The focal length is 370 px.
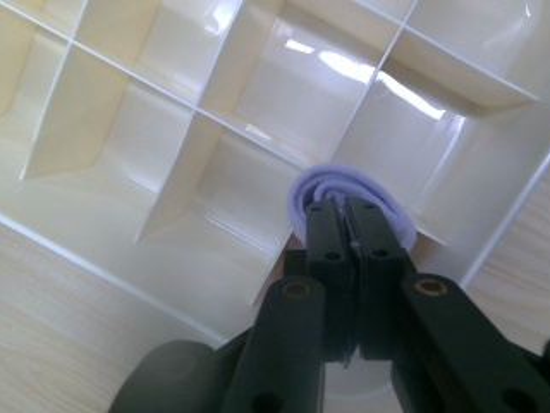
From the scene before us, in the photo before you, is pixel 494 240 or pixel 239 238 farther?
pixel 239 238

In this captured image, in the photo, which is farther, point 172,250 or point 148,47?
point 148,47

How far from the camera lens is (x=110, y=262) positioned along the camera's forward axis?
147 millimetres

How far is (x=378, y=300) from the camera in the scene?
0.08 meters

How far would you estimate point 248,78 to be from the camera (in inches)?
7.57

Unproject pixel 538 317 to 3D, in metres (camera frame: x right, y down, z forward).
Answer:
(0.144, 0.061, 0.192)

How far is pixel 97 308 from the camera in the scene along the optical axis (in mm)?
237

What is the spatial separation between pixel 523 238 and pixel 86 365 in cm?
27.0

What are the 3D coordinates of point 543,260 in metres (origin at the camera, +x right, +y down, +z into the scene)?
(0.143, 0.029, 0.185)

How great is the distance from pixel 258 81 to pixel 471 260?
13.2 cm

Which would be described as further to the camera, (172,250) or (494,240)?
(172,250)

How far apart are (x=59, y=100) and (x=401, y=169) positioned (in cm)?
16.1

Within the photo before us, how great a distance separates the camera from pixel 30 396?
0.26m

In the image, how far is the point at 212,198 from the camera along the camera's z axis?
20.9cm

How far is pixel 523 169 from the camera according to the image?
0.12 meters

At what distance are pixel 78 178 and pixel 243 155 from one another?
0.08 meters

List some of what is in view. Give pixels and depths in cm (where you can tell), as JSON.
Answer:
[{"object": "cream divider tray", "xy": [201, 129], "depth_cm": 16.9}, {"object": "rolled-up lilac cloth", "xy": [337, 181]}]

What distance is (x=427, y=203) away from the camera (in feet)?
0.61
